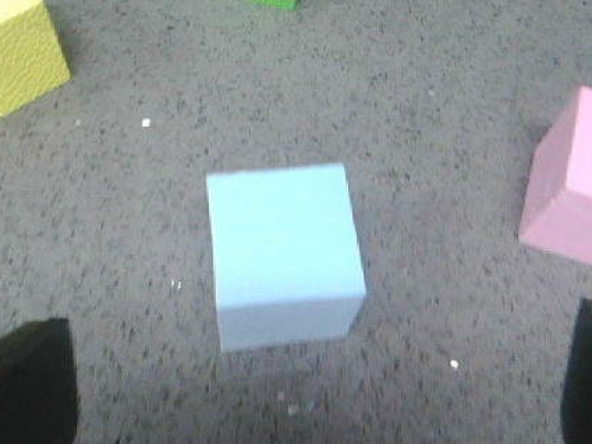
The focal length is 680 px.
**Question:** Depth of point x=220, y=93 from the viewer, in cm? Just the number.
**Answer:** 38.2

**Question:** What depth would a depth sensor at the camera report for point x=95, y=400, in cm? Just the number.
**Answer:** 30.7

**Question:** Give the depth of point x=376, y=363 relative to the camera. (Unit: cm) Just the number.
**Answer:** 32.1

